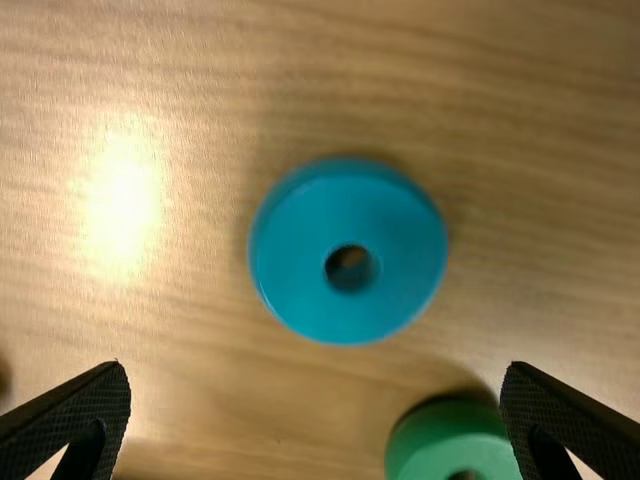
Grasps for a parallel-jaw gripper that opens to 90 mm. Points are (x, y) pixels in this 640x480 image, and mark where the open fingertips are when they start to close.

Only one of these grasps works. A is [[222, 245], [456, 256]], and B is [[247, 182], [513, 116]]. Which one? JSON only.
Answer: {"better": "A", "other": "slips"}

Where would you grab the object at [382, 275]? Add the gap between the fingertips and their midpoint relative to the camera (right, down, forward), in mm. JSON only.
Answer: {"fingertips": [[225, 277], [466, 211]], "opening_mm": 84, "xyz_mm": [10, 1, 130]}

